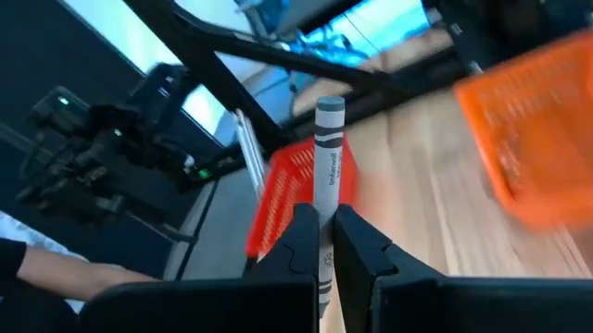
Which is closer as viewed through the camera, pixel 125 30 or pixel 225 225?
pixel 225 225

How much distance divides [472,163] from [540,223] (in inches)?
3.42

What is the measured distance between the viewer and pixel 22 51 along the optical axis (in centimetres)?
160.0

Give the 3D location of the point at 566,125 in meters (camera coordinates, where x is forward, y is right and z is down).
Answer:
(0.268, 0.240, -0.038)

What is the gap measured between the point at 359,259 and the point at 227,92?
0.413 m

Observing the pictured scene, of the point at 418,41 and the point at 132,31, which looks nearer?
the point at 418,41

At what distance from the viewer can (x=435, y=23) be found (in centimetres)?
49.3

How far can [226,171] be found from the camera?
588 millimetres

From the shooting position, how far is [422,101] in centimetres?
40.4

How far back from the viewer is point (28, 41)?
5.361ft

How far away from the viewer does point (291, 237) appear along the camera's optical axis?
0.076 meters

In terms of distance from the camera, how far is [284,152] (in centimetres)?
41.3

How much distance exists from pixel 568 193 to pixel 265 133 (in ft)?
1.248

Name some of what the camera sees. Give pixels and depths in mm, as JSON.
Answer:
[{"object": "grey crayon", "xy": [330, 139], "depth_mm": 91}]

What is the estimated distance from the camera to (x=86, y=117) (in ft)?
1.577

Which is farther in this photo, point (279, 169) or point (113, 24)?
point (113, 24)

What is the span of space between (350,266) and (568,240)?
236 millimetres

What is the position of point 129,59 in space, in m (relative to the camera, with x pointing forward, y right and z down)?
(2.110, -1.233, -0.766)
